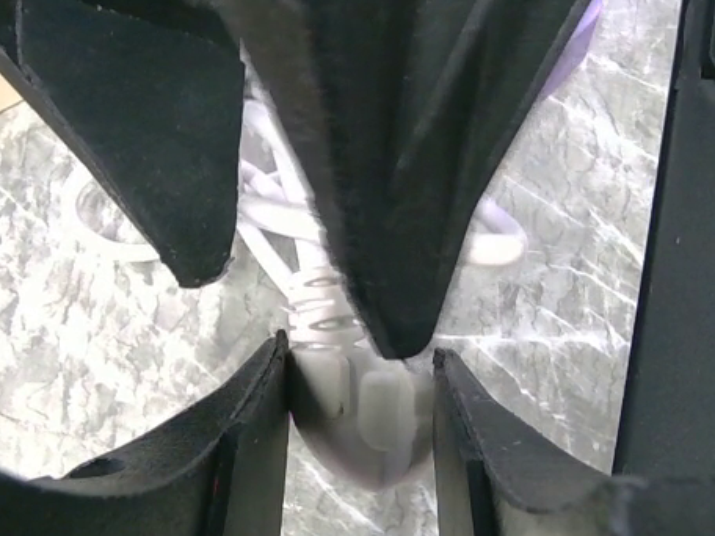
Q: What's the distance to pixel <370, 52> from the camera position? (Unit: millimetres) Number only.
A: 76
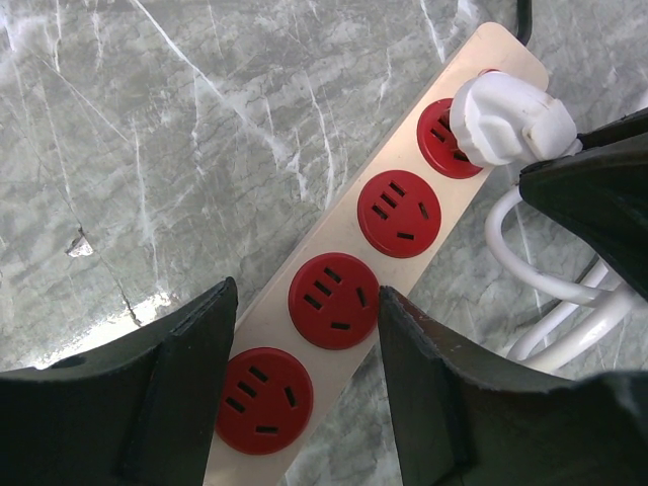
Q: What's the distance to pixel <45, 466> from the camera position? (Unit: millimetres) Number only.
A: 52
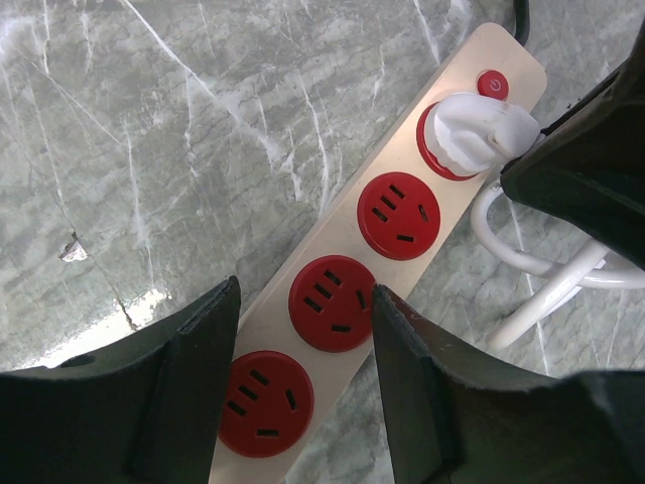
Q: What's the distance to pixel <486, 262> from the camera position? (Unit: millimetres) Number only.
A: 205
